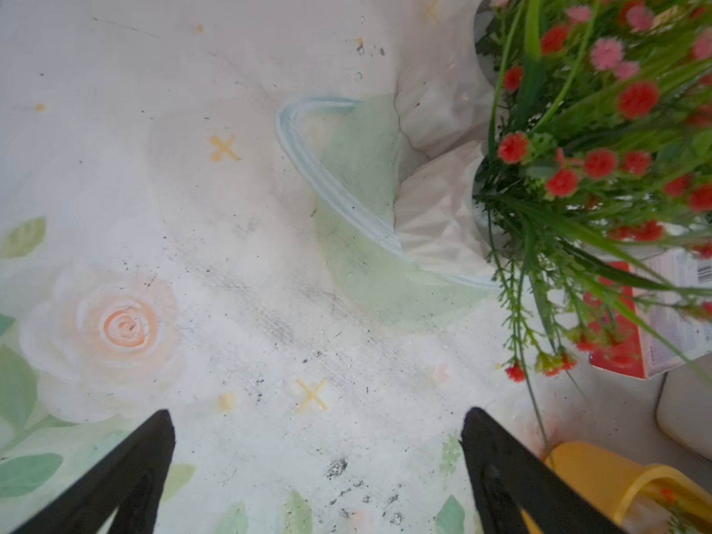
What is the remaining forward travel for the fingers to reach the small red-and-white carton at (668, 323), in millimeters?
Looking down the gripper's axis, the fingertips are behind the small red-and-white carton at (668, 323) by 158 mm.
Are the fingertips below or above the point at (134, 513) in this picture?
The fingertips appear above the point at (134, 513) in the picture.
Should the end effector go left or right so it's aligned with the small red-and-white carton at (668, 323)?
Relative to my fingers, the small red-and-white carton at (668, 323) is on my right.
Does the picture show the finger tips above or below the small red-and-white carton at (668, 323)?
The finger tips appear below the small red-and-white carton at (668, 323) in the picture.
